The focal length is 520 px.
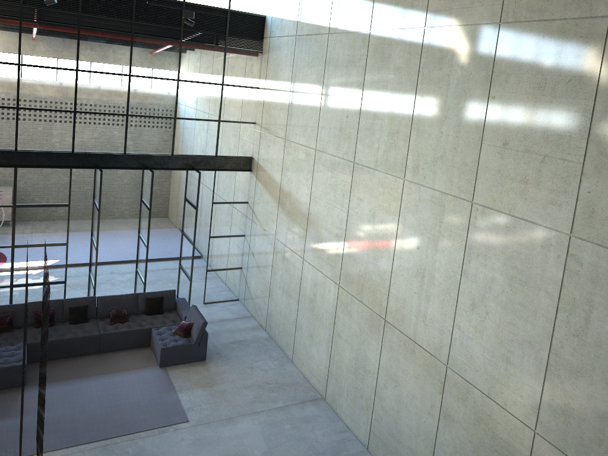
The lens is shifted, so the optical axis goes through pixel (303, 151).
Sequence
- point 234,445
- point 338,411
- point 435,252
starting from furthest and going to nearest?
point 338,411 → point 234,445 → point 435,252

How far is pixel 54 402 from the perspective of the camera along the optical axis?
889cm

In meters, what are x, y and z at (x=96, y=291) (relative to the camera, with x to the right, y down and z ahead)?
(-5.33, 3.58, 13.39)

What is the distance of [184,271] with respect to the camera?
1296 centimetres

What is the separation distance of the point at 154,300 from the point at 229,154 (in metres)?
3.83

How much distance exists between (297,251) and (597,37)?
7.20 meters

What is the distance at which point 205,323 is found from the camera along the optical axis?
1058 cm

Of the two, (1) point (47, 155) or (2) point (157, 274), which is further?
(2) point (157, 274)

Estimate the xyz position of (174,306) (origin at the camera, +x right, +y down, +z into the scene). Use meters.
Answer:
(-2.95, 3.51, 11.86)

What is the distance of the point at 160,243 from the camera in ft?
56.6

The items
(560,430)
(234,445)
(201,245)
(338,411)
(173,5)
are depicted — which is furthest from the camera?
(201,245)

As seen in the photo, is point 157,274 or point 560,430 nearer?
point 560,430

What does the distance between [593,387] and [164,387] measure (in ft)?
24.0

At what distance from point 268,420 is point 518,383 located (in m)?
4.75

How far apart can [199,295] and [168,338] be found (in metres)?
3.19

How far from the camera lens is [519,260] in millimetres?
6098

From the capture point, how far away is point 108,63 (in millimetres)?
11337

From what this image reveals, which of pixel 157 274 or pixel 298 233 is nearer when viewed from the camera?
pixel 298 233

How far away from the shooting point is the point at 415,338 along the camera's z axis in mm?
7642

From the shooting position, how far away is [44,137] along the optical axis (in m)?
11.0

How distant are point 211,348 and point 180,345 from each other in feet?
3.31

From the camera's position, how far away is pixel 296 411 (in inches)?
370

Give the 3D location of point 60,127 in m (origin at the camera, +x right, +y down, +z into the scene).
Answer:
(-5.19, -0.51, 11.10)
